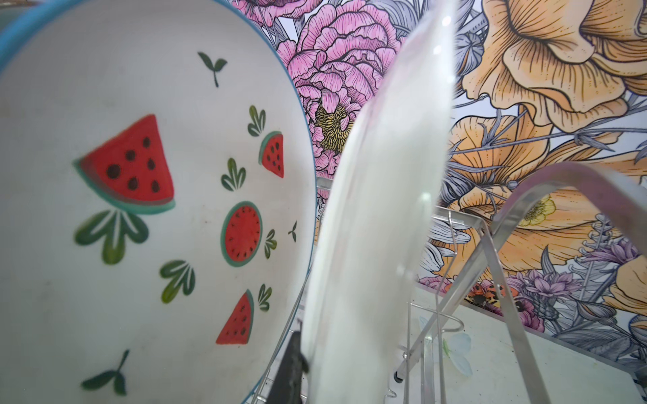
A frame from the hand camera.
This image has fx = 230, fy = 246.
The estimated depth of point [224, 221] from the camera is 5.1 in.
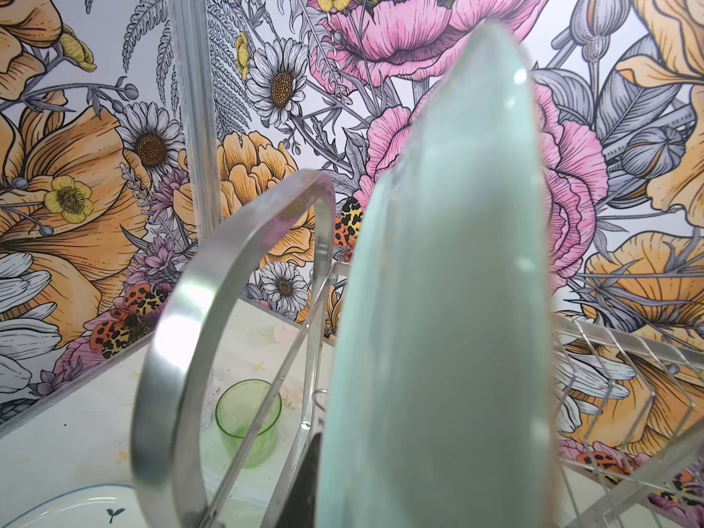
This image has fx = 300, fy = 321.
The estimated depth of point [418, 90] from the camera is 16.3 in.
